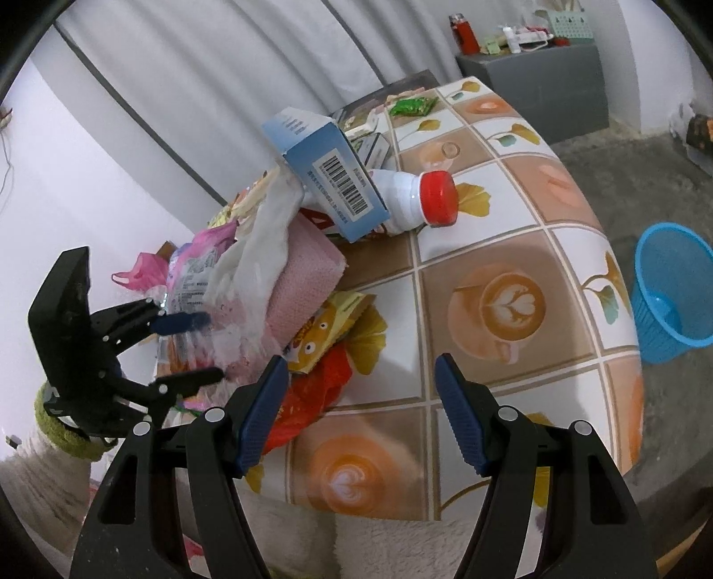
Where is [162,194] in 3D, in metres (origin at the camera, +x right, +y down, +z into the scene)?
(-0.994, -0.482, 1.039)

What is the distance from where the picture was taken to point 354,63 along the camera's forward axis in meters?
0.752

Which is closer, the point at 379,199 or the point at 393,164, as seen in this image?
the point at 379,199

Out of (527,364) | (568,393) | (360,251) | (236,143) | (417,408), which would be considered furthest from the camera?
(236,143)

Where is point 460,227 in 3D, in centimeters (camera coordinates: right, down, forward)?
(7.7, -5.0, 20.3)

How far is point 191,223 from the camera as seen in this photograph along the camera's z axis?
118.5 cm

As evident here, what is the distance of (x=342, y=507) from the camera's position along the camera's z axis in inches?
5.24

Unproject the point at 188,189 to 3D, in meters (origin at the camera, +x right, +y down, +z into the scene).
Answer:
(-0.934, -0.550, 1.191)

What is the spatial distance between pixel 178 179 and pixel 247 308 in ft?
4.779

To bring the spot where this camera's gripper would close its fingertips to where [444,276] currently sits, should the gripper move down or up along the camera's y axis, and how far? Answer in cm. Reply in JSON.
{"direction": "up", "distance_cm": 4.7}

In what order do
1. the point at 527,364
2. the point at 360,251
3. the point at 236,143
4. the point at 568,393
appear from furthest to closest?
the point at 236,143 → the point at 360,251 → the point at 527,364 → the point at 568,393

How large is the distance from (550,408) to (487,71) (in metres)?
0.957

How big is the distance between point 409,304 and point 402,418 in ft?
0.260

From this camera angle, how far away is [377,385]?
0.171 meters

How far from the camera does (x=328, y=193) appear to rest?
0.141m

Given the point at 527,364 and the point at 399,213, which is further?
the point at 399,213

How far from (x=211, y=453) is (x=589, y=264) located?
20.9 centimetres

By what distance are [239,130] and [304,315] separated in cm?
127.4

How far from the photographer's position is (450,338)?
0.532ft

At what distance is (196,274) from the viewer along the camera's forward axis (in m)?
0.211

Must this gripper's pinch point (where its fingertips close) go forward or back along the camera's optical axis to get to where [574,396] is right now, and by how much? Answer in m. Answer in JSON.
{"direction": "back", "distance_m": 0.027}

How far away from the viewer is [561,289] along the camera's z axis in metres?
0.136

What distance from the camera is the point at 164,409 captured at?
0.414 ft

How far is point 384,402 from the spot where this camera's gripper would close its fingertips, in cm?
4.7

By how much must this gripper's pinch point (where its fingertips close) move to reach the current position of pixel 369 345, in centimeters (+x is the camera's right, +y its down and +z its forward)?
(0.4, 0.2, 6.2)

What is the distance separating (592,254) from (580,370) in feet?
0.262

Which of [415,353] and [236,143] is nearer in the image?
[415,353]
